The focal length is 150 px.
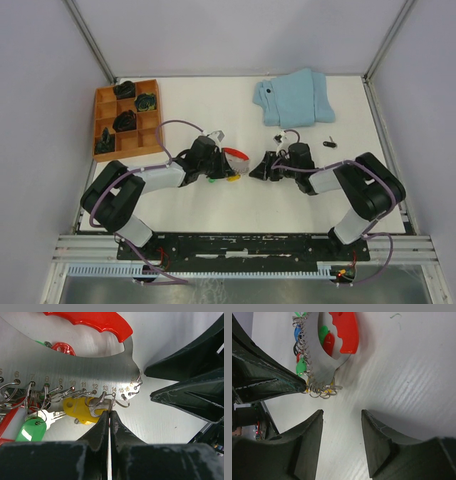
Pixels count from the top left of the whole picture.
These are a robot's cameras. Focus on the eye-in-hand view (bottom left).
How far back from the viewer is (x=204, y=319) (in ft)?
0.873

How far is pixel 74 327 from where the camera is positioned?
5.44 inches

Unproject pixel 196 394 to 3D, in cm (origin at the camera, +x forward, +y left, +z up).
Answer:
(15.6, -8.8, 0.1)

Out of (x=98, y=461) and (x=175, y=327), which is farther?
(x=175, y=327)

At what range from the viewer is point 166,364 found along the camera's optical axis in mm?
192

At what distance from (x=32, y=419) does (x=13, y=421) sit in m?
0.013

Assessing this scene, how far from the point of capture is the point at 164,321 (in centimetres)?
20.6

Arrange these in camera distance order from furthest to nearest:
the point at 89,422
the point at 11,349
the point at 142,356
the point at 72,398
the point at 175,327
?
the point at 175,327, the point at 142,356, the point at 89,422, the point at 72,398, the point at 11,349

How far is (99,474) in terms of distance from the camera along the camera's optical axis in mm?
64

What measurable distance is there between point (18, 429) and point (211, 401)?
0.605 feet

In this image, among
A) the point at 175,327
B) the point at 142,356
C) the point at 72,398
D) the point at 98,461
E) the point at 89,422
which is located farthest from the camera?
the point at 175,327

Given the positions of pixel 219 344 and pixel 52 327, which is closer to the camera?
pixel 52 327

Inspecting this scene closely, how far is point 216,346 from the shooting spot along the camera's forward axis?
0.176 metres

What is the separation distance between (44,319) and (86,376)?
5.8cm

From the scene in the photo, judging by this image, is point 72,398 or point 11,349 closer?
point 11,349

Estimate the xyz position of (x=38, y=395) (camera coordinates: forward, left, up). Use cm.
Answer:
(12.0, 5.9, 0.1)

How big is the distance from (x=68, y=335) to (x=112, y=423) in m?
0.090

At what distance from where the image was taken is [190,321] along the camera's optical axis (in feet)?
0.797

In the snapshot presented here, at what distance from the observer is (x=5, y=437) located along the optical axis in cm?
11.4

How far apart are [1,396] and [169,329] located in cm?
21.9

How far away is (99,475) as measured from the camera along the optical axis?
0.063 meters

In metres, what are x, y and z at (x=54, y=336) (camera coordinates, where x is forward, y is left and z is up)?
(0.130, 0.051, 0.052)
